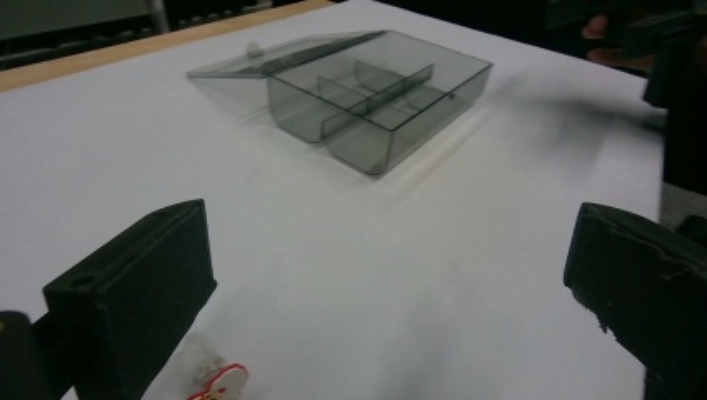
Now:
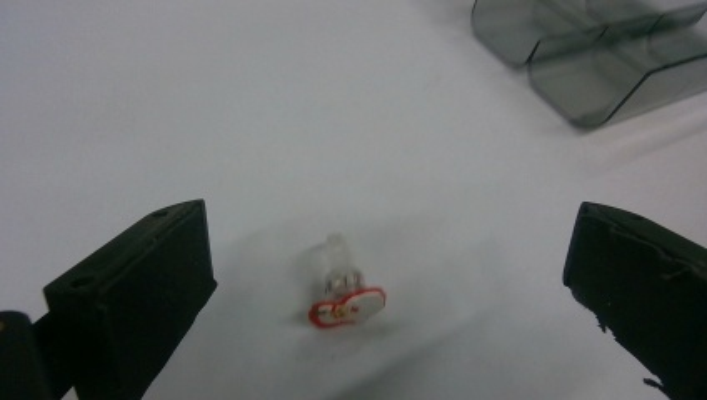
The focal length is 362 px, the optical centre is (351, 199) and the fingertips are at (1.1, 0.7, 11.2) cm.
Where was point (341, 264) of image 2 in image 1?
[202, 358]
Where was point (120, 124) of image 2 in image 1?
out of view
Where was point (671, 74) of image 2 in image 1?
[424, 116]
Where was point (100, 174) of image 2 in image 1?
out of view
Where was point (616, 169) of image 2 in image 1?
[405, 197]
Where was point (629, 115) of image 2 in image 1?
[405, 155]
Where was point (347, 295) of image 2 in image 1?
[210, 381]
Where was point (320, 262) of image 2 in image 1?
[185, 364]
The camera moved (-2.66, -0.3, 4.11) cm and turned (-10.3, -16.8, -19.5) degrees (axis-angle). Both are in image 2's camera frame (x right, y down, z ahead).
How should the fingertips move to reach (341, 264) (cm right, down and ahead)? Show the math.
Match in image 1: (202, 358)
Lens distortion: small
Corrected for the turn = (202, 358) rotated by (10.3, 16.8, 19.5) degrees = (290, 243)
Parallax in x = 290 − 341 = -51 px
Pixels from centre = 290 − 351 = -61 px
Depth = (focal length × move right − pixels from centre × move ahead) / parallax = (362 × (-2.66) − (-61) × 4.11) / (-51) = (-962.92 − (-250.71)) / (-51) = -712.21 / (-51) = 14.0 cm
Right of the camera = (x − centre x) × depth / focal length = (341 − 351) × 14.0 / 362 = -0.4 cm
Down from the camera = (y − centre y) × depth / focal length = (264 − 199) × 14.0 / 362 = 2.5 cm
From the fingertips = (right, down, depth) − fingertips = (-0.4, 2.5, 14.0) − (1.1, 0.7, 11.2) = (-1.5, 1.8, 2.8) cm
Would the fingertips close on that exact spot? no
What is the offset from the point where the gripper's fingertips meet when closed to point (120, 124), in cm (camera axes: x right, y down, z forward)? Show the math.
Match in image 1: out of view, so can't triangulate
Depth ≈ 17.6 cm
Right of the camera = (x − centre x) × depth / focal length = (120 − 351) × 17.6 / 362 = -11.2 cm
Down from the camera = (y − centre y) × depth / focal length = (124 − 199) × 17.6 / 362 = -3.6 cm
From the fingertips = (right, down, depth) − fingertips = (-11.2, -3.6, 17.6) − (1.1, 0.7, 11.2) = (-12.3, -4.3, 6.4) cm
Would the fingertips close on that exact spot? no
